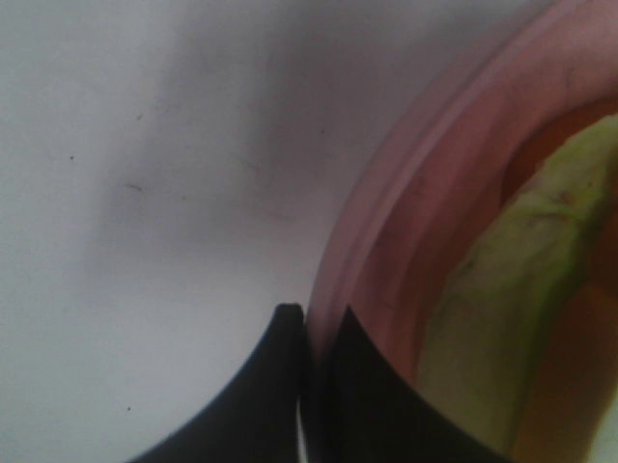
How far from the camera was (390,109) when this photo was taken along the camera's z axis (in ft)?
0.67

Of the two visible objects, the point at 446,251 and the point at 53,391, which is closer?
the point at 446,251

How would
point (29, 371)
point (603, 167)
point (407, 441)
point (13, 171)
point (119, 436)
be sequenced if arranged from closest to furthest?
point (407, 441) < point (603, 167) < point (13, 171) < point (29, 371) < point (119, 436)

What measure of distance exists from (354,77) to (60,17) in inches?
4.13

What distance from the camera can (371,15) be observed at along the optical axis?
0.19 metres

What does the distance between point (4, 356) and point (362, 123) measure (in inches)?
6.48

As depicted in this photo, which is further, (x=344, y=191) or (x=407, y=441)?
(x=344, y=191)

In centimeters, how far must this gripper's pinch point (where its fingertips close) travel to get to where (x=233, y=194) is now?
8.6

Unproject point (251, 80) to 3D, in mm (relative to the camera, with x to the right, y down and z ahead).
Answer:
(-21, -50, 180)

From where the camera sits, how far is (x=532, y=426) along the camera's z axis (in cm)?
11.0

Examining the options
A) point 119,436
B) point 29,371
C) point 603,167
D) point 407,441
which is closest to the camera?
point 407,441

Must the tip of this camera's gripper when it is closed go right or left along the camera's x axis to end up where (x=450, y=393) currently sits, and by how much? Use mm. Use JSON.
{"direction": "right", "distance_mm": 34}

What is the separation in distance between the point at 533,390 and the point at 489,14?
15.8cm

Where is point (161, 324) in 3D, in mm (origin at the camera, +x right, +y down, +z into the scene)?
(-60, 46, 198)

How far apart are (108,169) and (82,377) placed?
86 mm

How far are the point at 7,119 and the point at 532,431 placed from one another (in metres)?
0.18

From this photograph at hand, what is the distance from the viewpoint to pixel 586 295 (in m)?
0.11

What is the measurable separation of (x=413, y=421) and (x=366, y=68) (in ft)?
0.50

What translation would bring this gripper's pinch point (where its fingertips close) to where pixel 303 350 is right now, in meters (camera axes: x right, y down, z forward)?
(-0.001, -0.002, -0.016)

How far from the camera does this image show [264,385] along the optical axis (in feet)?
0.26

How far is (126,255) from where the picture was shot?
18.5cm

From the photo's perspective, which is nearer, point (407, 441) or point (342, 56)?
point (407, 441)

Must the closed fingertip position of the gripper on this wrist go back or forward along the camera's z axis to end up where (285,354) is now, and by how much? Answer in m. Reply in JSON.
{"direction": "back", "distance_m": 0.030}

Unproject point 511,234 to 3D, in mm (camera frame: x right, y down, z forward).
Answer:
(47, 5, 112)

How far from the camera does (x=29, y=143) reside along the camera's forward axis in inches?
6.42

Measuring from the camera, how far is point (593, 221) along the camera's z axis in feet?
0.36

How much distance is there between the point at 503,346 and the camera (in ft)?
0.37
